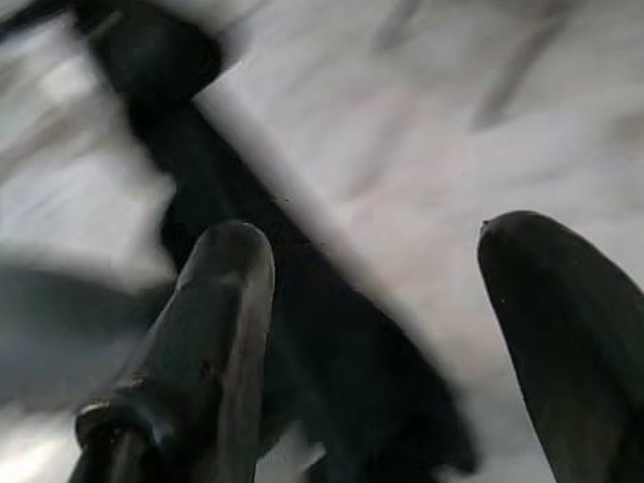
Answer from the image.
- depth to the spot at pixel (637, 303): 6.8 centimetres.
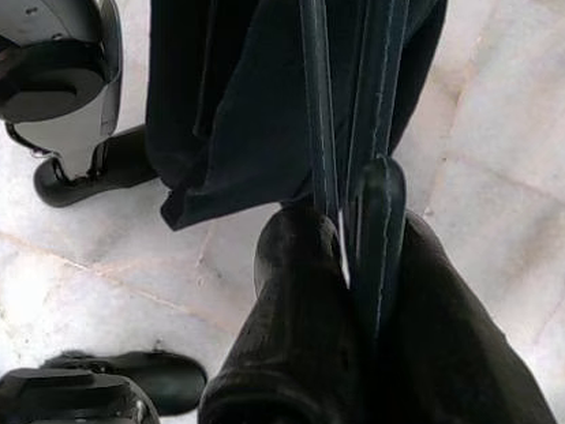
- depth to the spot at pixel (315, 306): 6.4 centimetres.
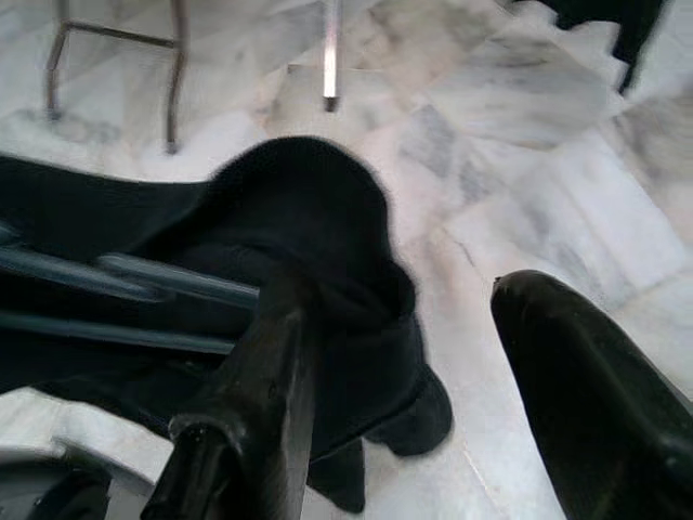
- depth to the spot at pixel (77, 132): 106.6 centimetres.
